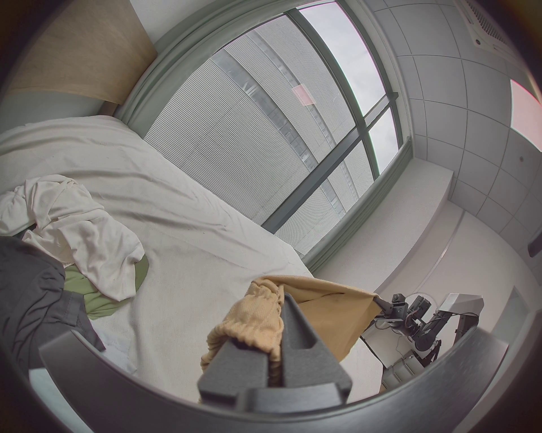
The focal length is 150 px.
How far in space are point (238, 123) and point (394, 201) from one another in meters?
2.252

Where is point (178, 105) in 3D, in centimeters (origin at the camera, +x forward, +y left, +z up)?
(74.4, 63.1, 76.4)

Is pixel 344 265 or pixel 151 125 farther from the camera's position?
pixel 344 265

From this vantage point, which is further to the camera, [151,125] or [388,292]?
[388,292]

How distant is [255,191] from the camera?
51.94 inches

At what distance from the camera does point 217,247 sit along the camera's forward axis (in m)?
0.522

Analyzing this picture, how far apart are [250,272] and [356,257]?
1.790 meters

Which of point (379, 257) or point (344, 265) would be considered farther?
point (344, 265)

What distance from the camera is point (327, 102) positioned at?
114.3 centimetres

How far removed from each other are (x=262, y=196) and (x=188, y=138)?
0.797 meters

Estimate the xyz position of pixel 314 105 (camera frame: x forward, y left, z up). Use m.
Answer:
(1.124, -0.411, 1.032)

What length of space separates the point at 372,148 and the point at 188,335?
2.333 meters

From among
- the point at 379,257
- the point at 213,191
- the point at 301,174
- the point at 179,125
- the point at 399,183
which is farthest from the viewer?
the point at 399,183

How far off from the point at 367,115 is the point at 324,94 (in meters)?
0.713

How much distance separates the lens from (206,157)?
1004mm

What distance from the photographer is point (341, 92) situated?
112.9 centimetres

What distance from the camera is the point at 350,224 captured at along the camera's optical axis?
180.8cm

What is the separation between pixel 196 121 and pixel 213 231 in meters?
0.836

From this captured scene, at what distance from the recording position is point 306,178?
1485 millimetres

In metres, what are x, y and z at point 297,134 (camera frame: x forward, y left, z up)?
(1.214, -0.247, 0.747)

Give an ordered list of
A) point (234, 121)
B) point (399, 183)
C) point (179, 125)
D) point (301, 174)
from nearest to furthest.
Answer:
point (179, 125) → point (234, 121) → point (301, 174) → point (399, 183)

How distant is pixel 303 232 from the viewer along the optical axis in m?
1.683

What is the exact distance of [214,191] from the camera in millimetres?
1147
